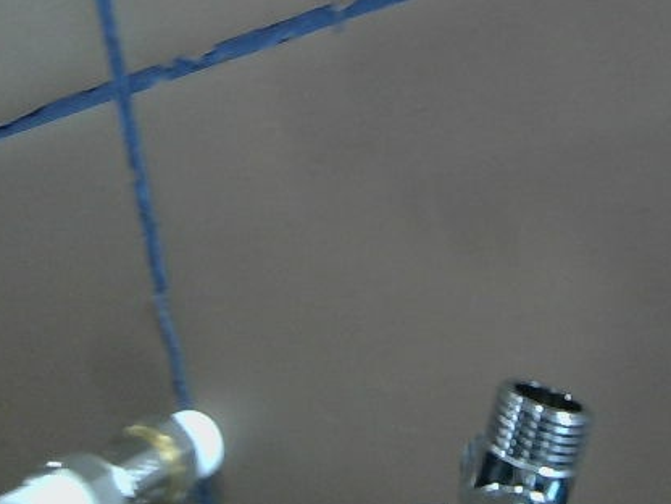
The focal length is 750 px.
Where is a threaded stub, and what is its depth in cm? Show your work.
Location: (537, 427)
Edges: (492, 413), (584, 442)
Size in pixels = √((584 − 492)² + (442 − 413)²) = 96 px
Real size ≈ 1.8 cm
Depth = focal length × real size / size in pixels = 750 × 1.8 / 96 = 14.1 cm
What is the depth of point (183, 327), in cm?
35.8
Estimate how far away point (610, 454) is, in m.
0.287
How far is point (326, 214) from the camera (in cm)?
33.1
